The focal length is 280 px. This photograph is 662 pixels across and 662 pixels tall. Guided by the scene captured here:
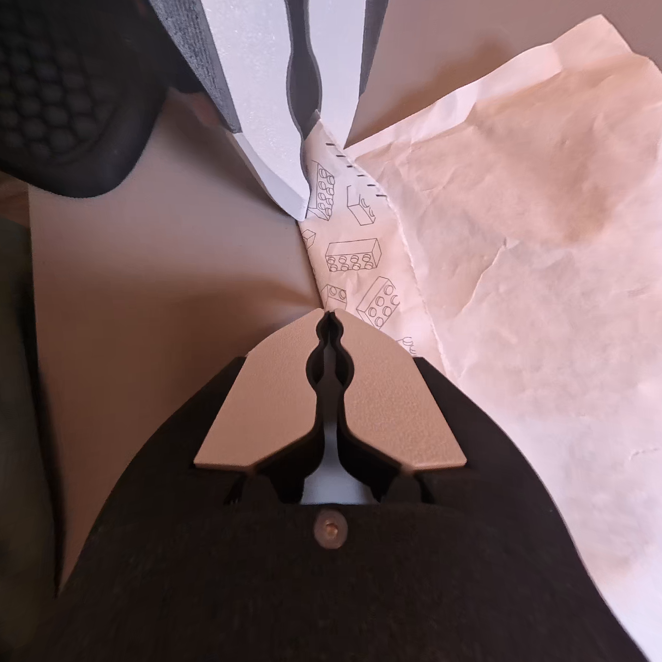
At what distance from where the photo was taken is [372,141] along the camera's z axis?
14.9 cm

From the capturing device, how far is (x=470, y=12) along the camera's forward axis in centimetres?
15.0

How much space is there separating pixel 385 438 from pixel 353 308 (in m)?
0.088

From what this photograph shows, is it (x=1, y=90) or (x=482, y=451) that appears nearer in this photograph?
(x=482, y=451)

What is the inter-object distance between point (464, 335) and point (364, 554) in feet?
0.334

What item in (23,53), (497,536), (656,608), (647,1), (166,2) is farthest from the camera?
(23,53)

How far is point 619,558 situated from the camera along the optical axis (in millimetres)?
106

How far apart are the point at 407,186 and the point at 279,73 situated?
2.77 inches

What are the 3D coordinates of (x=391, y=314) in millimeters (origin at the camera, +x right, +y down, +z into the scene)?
(30, -9, 140)

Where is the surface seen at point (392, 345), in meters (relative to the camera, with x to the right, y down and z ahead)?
(0.022, 0.005, 0.101)

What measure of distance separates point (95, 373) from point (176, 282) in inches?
3.03

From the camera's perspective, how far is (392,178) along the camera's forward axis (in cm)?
14.2

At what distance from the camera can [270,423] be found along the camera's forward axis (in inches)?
2.88

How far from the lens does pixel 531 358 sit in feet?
0.370

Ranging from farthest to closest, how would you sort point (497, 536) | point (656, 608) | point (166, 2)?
point (656, 608)
point (166, 2)
point (497, 536)

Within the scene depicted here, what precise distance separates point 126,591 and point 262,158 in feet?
0.426

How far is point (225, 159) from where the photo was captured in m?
0.169

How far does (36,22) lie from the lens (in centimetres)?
16.8

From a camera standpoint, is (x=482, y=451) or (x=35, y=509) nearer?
(x=482, y=451)

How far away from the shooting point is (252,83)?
96mm

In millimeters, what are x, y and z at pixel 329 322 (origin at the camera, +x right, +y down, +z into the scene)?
(-1, -4, 123)

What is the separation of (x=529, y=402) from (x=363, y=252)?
0.323ft

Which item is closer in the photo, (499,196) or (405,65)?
(499,196)
